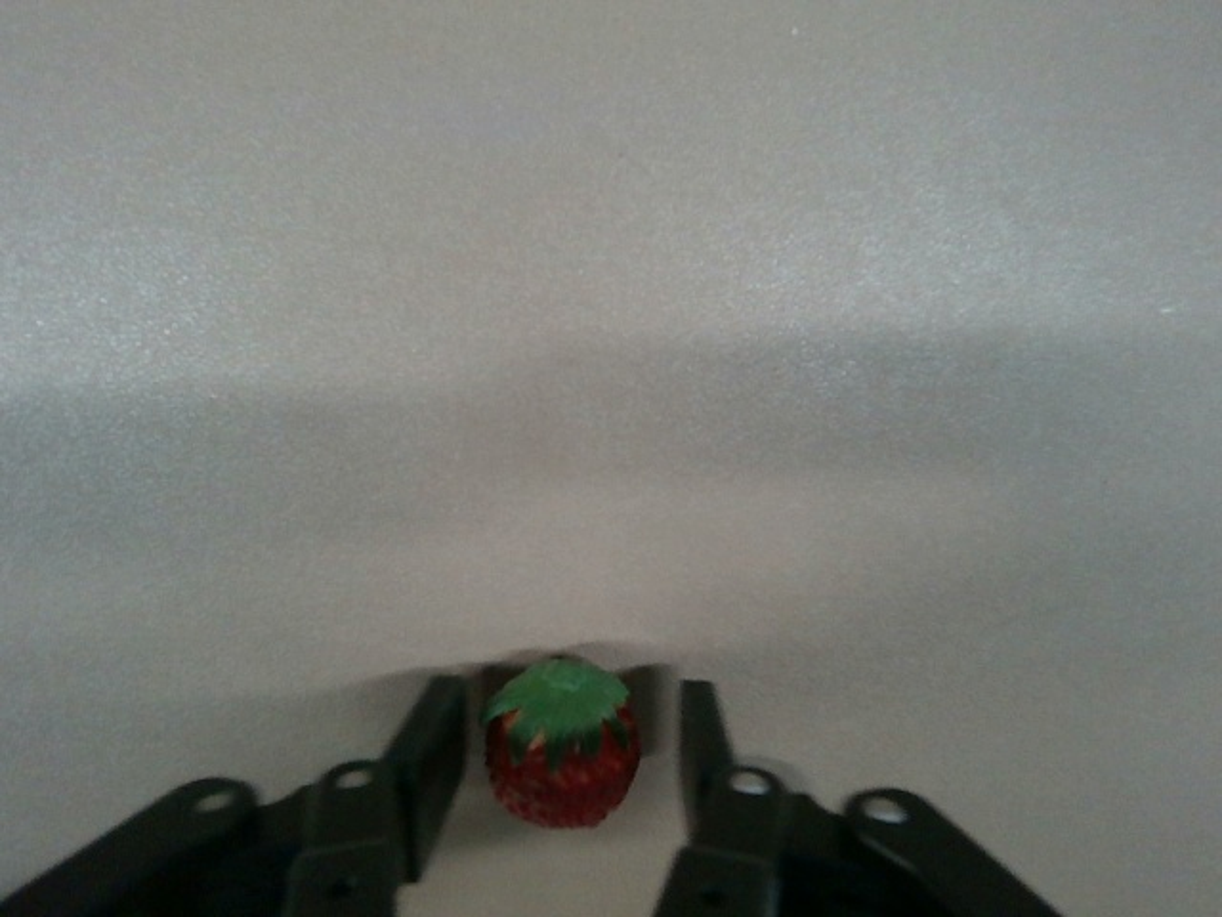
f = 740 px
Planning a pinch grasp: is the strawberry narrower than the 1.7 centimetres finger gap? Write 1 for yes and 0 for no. 0
